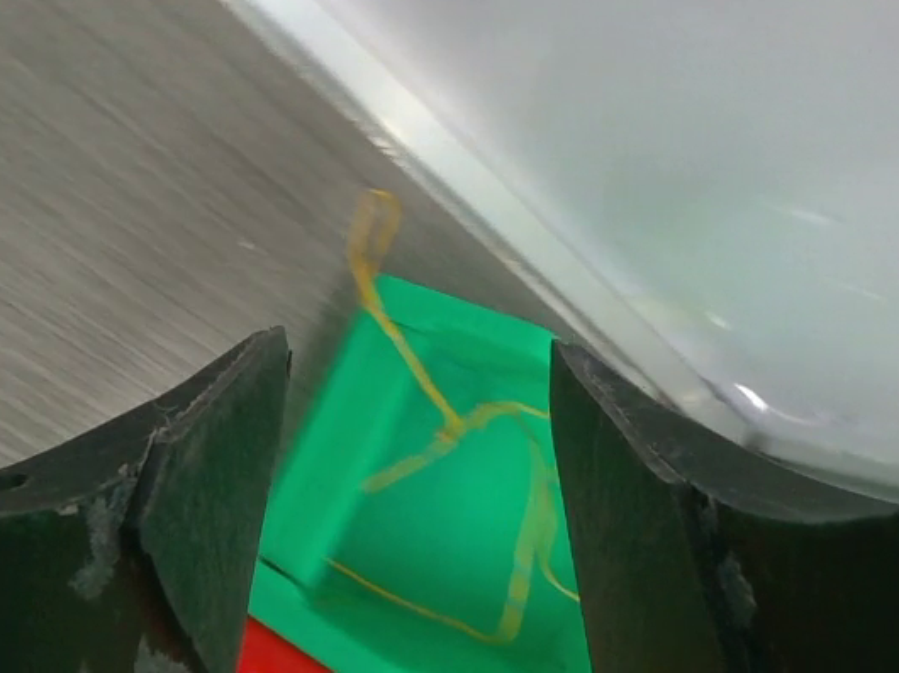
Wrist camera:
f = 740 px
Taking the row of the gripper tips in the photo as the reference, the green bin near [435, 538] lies below it.
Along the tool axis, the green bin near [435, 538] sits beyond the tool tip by 2.4 centimeters.
